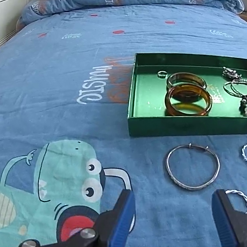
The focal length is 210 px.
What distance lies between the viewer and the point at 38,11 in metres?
1.19

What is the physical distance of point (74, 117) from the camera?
0.34m

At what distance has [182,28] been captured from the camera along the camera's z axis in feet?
2.34

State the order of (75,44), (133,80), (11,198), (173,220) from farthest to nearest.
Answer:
1. (75,44)
2. (133,80)
3. (11,198)
4. (173,220)

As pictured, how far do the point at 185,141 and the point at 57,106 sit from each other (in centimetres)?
23.9

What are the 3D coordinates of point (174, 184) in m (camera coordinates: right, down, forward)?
(0.061, 0.075, 0.238)

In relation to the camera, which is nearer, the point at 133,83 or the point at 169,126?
the point at 169,126

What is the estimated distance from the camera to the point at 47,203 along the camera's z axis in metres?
0.24

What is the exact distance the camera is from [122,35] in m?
0.66

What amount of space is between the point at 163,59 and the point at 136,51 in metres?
0.13

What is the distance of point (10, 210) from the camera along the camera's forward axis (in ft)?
0.77

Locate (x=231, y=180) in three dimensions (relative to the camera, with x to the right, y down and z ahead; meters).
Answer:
(0.134, 0.072, 0.226)

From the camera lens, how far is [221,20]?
2.868ft

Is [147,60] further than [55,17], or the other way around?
[55,17]

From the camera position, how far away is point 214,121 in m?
0.27

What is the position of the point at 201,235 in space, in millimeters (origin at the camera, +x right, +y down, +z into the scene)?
(79, 120, 186)

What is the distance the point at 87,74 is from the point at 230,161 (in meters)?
0.34

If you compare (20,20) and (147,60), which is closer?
(147,60)

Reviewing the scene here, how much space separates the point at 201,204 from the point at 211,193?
20 millimetres

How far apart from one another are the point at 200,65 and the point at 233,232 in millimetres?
427

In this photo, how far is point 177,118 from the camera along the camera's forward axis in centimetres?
26.9

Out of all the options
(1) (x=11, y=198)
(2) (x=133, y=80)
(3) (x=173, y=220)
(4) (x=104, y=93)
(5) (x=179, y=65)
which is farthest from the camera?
(5) (x=179, y=65)

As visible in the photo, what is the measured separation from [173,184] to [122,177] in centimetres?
6.5
